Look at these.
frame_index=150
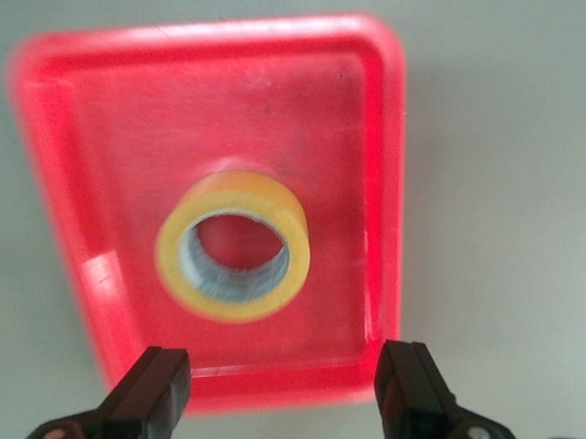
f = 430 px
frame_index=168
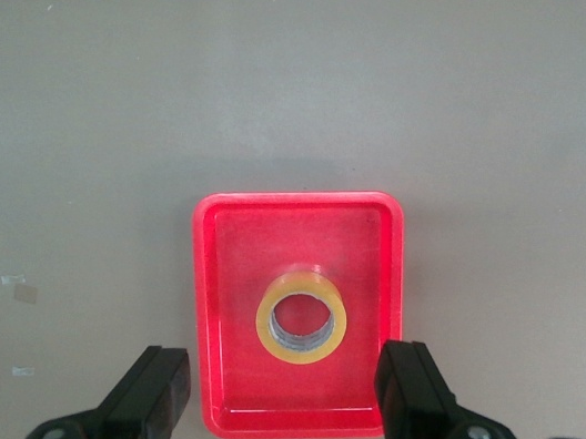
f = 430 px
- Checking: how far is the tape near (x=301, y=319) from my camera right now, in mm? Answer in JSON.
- {"result_mm": 585}
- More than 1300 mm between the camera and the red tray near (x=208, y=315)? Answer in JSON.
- {"result": false}
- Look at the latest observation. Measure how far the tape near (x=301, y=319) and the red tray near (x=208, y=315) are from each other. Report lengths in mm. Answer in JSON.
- {"result_mm": 122}
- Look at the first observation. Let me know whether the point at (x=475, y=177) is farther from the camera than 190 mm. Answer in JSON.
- {"result": true}
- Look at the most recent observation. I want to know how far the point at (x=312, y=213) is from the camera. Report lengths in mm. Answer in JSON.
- {"result_mm": 565}
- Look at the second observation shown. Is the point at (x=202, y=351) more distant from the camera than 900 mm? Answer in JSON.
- {"result": false}
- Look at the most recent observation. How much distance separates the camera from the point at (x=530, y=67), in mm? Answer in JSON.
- {"result_mm": 529}
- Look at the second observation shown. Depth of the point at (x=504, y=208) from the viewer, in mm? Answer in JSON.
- {"result_mm": 553}
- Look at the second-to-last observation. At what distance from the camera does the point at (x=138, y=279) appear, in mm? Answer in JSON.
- {"result_mm": 384}
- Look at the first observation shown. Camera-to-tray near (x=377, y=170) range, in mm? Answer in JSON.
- {"result_mm": 339}
